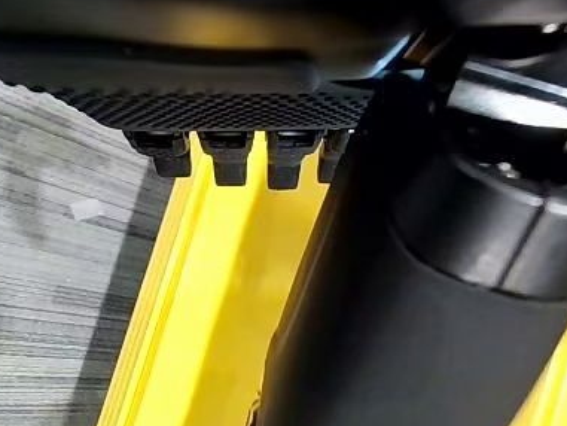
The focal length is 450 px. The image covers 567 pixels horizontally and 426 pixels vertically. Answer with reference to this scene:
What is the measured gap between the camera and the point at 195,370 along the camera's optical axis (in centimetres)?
54.7

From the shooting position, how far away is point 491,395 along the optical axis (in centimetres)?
7.2

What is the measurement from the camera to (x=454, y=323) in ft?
0.217

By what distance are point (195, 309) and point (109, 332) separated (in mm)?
234

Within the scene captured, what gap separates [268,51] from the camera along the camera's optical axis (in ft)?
0.192

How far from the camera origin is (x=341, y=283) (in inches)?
2.76

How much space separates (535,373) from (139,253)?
26.79 inches

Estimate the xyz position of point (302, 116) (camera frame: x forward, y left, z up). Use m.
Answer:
(0.090, -0.004, 0.019)

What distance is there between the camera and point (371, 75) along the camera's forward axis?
0.065m

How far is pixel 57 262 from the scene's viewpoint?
61.6 centimetres

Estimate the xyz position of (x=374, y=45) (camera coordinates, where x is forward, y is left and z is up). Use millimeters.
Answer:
(58, -12, 21)

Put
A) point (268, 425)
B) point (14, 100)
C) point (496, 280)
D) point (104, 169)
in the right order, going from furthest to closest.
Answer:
point (104, 169), point (14, 100), point (268, 425), point (496, 280)

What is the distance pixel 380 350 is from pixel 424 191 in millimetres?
26

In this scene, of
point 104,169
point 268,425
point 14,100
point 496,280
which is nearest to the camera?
point 496,280

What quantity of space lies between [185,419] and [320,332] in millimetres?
548

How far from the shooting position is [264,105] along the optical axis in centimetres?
8.2

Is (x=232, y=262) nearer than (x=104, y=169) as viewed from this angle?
Yes

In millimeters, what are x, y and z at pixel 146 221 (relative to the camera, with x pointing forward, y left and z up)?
(696, 214, -13)

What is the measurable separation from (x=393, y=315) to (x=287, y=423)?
0.102 ft

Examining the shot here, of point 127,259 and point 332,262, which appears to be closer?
point 332,262

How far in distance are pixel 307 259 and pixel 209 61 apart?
3.7 cm

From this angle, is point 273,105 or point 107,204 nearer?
point 273,105

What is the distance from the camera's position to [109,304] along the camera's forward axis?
0.677 m
